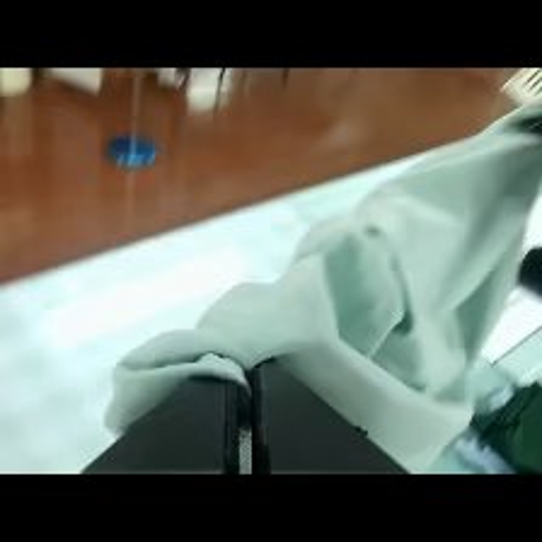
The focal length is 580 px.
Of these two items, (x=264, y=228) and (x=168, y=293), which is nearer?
(x=168, y=293)

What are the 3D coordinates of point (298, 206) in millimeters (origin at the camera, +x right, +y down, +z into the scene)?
(95, -151, 1193)

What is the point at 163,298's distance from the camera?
3.021 feet

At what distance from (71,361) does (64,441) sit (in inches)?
4.87

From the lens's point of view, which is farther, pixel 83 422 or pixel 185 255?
pixel 185 255

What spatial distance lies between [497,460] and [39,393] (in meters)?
0.615

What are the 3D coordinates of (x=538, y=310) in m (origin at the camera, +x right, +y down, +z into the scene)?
(0.545, 0.058, 1.107)

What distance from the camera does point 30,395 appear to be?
0.741m

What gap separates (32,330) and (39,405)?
0.128m

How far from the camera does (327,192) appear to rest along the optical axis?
1256 mm

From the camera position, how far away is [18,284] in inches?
34.44

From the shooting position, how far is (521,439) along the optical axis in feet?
2.558

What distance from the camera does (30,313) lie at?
839 millimetres

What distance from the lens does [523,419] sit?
789 mm

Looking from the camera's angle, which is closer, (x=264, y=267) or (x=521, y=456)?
(x=521, y=456)

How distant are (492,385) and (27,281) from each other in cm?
74.8

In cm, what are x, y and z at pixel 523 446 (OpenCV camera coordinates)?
(36.2, 22.2, 77.5)

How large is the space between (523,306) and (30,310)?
880 mm

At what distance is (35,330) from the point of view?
81.9cm

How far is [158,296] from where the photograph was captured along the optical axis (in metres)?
0.922

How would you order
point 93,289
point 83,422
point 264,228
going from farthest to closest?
1. point 264,228
2. point 93,289
3. point 83,422

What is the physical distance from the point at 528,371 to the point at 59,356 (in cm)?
75.4

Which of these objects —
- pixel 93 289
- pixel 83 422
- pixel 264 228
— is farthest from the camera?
pixel 264 228
